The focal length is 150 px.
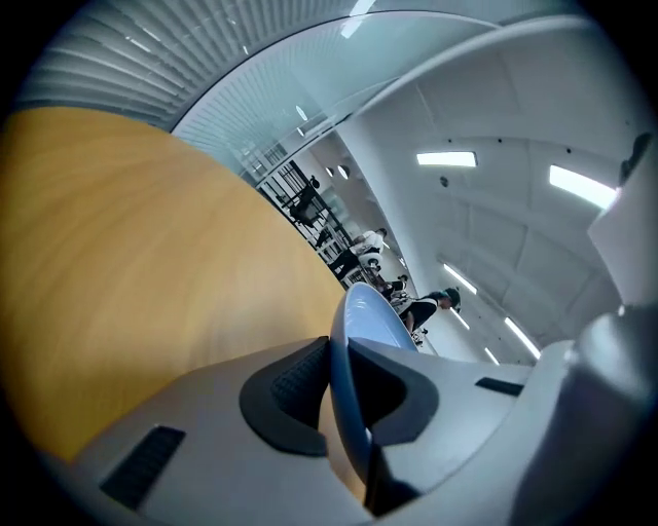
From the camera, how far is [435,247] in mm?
5138

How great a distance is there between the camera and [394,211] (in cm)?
409.2

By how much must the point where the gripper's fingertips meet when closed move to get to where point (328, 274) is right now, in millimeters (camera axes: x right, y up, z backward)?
(-20, -4, -532)

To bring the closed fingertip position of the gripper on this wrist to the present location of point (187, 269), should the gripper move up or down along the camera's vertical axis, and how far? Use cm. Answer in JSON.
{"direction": "up", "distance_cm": 4.4}

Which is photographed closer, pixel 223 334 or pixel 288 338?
pixel 223 334

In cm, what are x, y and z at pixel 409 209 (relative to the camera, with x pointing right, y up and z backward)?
(227.5, 151.8, -412.6)

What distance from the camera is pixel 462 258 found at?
403.0 centimetres

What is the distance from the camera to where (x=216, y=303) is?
0.140 meters

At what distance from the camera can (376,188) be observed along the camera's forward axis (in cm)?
365.3

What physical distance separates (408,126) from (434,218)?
2.784 meters

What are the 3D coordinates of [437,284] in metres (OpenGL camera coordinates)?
(4.736, -1.029, -6.140)

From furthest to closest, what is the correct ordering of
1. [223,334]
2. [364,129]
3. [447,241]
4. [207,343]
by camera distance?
1. [447,241]
2. [364,129]
3. [223,334]
4. [207,343]

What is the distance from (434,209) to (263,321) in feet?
16.942

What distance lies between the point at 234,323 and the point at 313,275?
32.8cm

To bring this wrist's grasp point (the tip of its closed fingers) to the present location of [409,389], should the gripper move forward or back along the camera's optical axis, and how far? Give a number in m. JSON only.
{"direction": "back", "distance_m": 0.056}

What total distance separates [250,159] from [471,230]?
4665mm

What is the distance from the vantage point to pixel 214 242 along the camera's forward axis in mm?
187

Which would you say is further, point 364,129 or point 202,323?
point 364,129

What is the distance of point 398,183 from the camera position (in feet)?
11.987

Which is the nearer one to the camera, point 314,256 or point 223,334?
point 223,334

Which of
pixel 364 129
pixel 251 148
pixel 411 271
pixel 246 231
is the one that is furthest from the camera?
pixel 411 271

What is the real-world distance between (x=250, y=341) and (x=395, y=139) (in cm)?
441.8

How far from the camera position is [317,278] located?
1.586 ft

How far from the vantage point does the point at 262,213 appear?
16.69 inches

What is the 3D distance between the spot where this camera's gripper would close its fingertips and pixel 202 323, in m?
0.126

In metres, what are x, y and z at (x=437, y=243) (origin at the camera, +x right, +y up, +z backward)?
(3.804, 0.616, -4.945)

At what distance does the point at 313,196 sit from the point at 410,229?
3.336m
